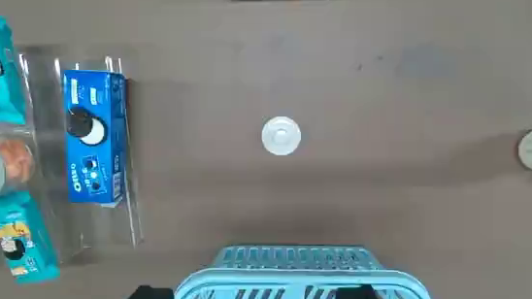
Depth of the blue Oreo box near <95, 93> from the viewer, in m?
0.478 m
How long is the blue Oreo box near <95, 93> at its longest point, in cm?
17.2 cm
